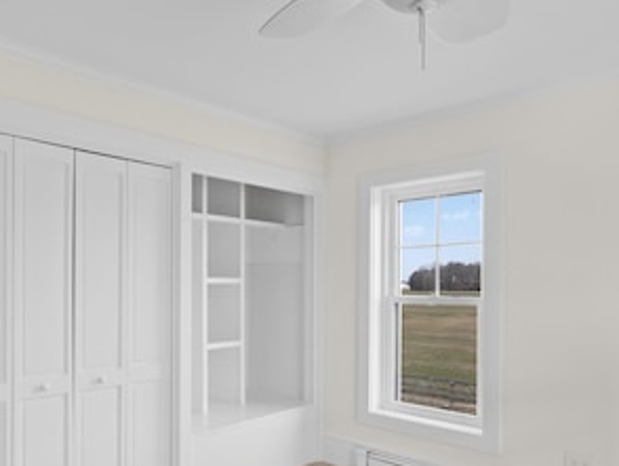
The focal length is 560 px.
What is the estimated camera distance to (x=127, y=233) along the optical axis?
114 inches

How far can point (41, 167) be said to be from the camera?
98.3 inches

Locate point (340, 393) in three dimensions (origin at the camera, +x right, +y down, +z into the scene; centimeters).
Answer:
(19, 120, 414)

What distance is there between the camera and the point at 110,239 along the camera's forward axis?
2.80m

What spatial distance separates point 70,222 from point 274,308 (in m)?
2.13

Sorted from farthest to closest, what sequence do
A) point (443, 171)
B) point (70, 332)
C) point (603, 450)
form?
point (443, 171), point (603, 450), point (70, 332)

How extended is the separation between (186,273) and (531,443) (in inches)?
85.2

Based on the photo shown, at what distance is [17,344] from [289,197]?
2.60 metres

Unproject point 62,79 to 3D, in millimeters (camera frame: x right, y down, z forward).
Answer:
(-1211, -738, 2621)

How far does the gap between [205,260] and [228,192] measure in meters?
0.66

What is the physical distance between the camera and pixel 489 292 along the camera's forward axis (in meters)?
3.56

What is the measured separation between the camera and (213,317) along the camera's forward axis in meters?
4.00

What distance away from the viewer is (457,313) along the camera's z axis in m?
3.82

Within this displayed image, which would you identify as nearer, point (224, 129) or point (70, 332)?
point (70, 332)

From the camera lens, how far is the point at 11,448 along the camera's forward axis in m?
2.26

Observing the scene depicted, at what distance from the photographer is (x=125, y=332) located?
284cm

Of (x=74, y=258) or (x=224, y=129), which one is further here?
(x=224, y=129)

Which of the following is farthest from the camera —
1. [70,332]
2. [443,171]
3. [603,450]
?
[443,171]

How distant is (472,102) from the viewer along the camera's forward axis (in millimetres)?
3632

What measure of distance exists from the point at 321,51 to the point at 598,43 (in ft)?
4.12

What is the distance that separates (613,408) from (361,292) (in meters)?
1.61

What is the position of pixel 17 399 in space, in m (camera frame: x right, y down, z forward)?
(-1.34, 0.76, 2.31)

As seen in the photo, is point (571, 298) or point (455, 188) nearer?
point (571, 298)
